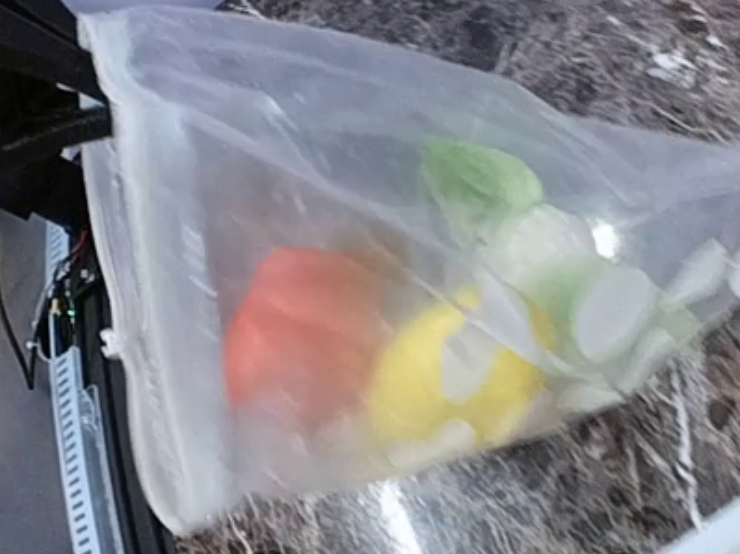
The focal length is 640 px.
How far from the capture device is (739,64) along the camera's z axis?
331 millimetres

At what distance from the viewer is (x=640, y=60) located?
368mm

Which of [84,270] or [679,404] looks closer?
[679,404]

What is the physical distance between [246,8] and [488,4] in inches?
11.33

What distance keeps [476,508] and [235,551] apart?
0.176m

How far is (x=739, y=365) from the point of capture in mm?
282

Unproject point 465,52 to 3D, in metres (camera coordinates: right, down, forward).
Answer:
(0.068, -0.164, 0.444)

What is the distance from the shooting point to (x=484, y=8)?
1.477ft

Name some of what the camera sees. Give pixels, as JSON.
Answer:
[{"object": "thin whitish zipper strip", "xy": [132, 296]}, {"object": "white lumpy vegetable", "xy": [536, 250]}]

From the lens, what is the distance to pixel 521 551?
12.14 inches

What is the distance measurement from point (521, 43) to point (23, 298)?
584mm

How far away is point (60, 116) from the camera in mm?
208

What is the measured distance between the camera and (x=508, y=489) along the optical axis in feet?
1.063

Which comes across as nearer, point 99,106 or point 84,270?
point 99,106

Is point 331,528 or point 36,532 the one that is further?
point 36,532

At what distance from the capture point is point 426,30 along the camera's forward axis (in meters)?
0.472

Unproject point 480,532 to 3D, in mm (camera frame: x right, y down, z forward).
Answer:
(58, 139, 324)

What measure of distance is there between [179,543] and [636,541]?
315mm
